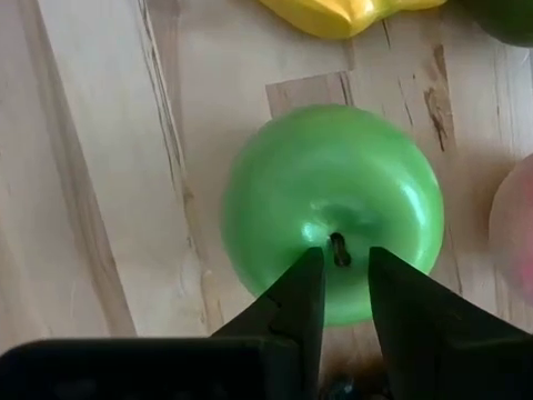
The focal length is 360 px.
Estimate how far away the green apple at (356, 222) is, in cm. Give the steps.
Physical span ≈ 7.2 cm
Endpoints: (230, 170), (437, 256)
Span in the image = √((437 - 230)² + (256 - 170)²) = 224 px
Depth = focal length × physical span / span in the image = 360 × 7.2 / 224 = 11.6 cm
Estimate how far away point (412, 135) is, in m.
0.175
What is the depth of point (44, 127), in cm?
15.9
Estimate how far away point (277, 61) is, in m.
0.164
